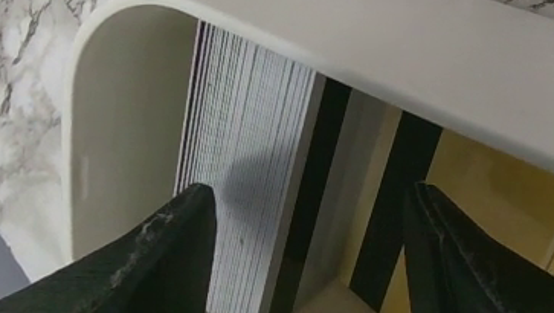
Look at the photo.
(1) What's the depth of the spot at pixel x=484, y=109 in this frame, in inches? A rough figure will do. Format: JSON
Solution: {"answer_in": 4}
(2) What's the depth of the spot at pixel x=316, y=80 in this frame, in inches? A rough figure will do. Format: JSON
Solution: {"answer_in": 5}
(3) What's the depth of the spot at pixel x=273, y=248 in this frame, in inches? A rough figure will do. Format: JSON
Solution: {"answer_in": 6}
(4) What's the depth of the spot at pixel x=492, y=255 in this frame, in inches? A rough figure will do. Format: JSON
Solution: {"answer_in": 4}
(5) What's the depth of the spot at pixel x=196, y=190 in this frame, in inches? A rough figure will do. Format: JSON
Solution: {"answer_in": 5}
